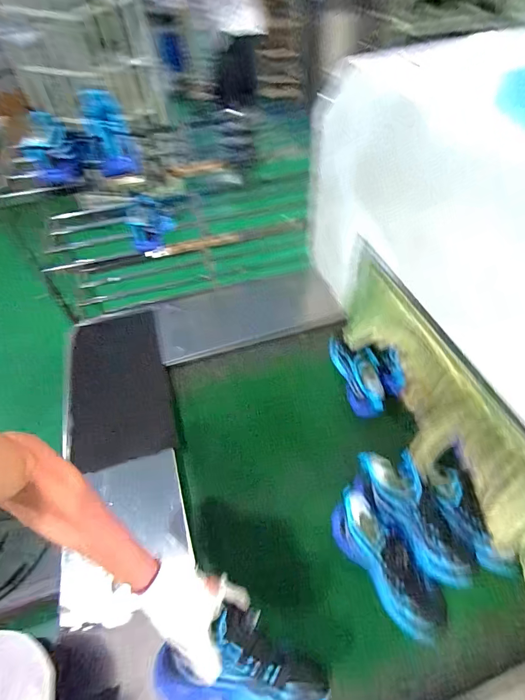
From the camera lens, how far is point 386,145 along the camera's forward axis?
3.121 ft

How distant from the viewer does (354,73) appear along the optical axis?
73.1 cm

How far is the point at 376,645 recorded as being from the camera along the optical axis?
23.88 inches

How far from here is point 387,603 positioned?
61.7 centimetres

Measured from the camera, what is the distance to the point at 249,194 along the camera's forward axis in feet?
4.15

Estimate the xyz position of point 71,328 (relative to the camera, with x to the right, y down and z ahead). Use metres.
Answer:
(-0.581, -0.067, 1.089)

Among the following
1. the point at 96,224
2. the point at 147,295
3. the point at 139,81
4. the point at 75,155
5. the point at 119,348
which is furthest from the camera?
the point at 139,81

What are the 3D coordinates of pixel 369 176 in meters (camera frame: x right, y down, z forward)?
(0.314, -0.510, 1.051)

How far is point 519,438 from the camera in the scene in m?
0.56

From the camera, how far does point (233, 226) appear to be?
1.22m

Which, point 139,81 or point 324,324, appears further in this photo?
point 139,81

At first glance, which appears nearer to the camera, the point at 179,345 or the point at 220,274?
the point at 179,345

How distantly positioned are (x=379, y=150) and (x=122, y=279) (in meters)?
0.98

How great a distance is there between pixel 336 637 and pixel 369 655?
5.6cm

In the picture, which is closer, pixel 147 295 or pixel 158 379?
pixel 158 379

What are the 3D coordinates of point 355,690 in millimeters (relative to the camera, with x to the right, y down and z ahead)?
(146, 537, 565)

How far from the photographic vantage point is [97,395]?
3.308 feet

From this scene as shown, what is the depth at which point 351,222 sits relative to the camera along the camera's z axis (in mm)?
1228

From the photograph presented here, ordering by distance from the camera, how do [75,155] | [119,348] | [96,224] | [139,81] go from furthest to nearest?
[139,81]
[96,224]
[119,348]
[75,155]

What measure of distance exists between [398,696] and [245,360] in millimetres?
708

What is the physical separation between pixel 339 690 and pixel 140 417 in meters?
0.69

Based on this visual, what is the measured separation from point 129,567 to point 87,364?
2.427ft

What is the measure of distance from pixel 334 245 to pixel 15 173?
39.53 inches
